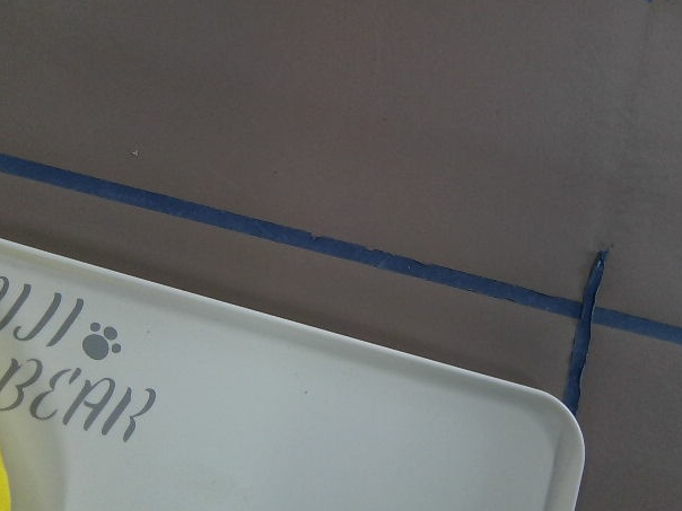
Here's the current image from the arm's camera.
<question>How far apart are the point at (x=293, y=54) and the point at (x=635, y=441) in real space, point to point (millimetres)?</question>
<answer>300</answer>
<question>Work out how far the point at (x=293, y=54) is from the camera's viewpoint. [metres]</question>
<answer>0.31</answer>
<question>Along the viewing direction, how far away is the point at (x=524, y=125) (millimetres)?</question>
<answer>315</answer>
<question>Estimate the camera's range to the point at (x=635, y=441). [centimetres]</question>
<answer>30</answer>
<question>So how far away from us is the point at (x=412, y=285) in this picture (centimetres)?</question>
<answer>30</answer>
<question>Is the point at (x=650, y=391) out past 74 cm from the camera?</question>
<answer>nope</answer>
